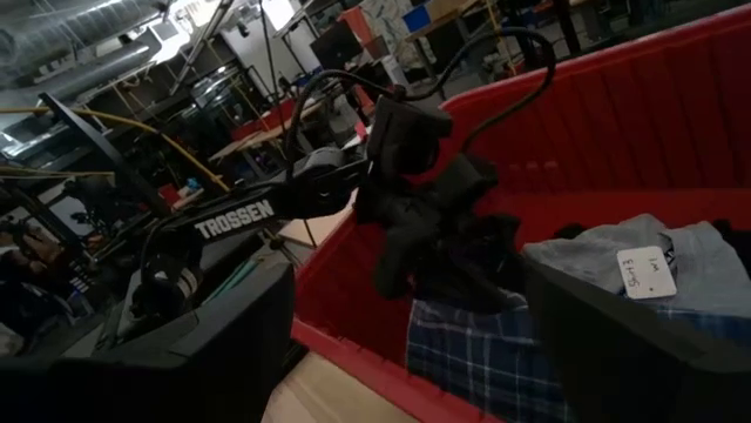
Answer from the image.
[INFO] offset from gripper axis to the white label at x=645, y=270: Right by 23 centimetres; down by 11 centimetres
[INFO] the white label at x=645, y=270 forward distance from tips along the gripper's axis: 21 centimetres
